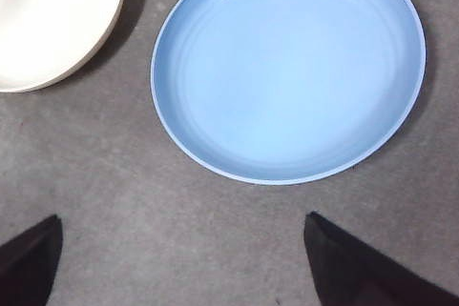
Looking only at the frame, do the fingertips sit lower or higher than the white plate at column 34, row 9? lower
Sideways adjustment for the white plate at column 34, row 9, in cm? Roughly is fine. 15 cm left
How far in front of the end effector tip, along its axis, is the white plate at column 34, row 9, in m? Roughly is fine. 0.35 m
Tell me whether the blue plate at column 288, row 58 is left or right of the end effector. right
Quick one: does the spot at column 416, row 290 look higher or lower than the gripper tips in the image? lower
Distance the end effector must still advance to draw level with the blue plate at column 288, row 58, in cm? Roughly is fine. 23 cm
